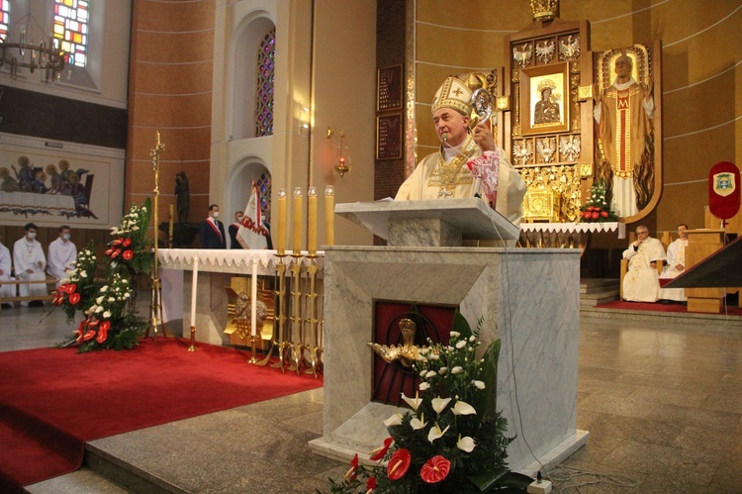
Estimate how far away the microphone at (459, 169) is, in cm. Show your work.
Edges: (469, 132), (469, 196)
Physical size across the line of sight ~ 33.5 cm
Size in the image = 196 - 132 = 64 px
Focal length ~ 600 px
Depth = focal length * physical size / size in the image = 600 * 33.5 / 64 = 314.1 cm
